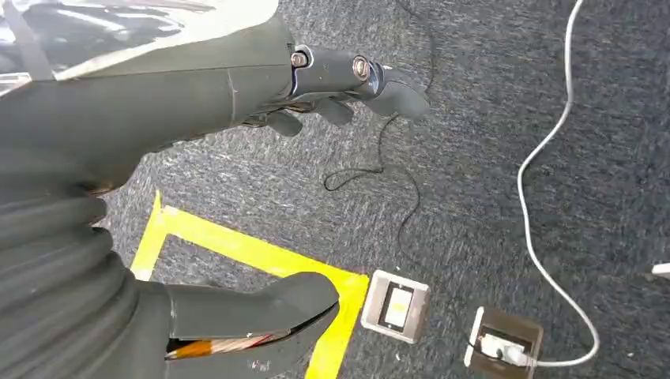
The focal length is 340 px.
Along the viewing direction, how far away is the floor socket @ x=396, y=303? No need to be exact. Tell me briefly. Somewhere near 71 cm.
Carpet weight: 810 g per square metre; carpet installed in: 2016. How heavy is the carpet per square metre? 810 g per square metre
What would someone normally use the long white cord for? It is normally used to carry power or a signal to a device.
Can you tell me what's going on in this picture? A dark robotic hand hovers over a grey carpeted floor with yellow tape, two metal-framed floor outlets, and a black and a white cable.
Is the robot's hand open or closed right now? It is open, with the thumb held well apart from the fingers.
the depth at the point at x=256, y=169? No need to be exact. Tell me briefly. Close to 84 cm.
